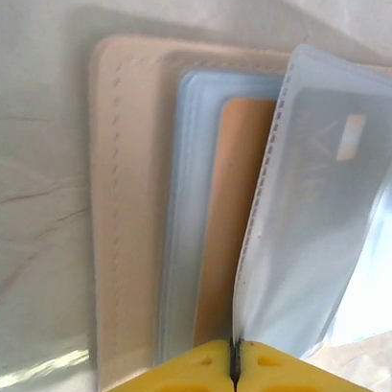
Relative to where the gripper currently aims, the orange-brown strip at [230, 210] lies zero centimetres to the left and four centimetres up.
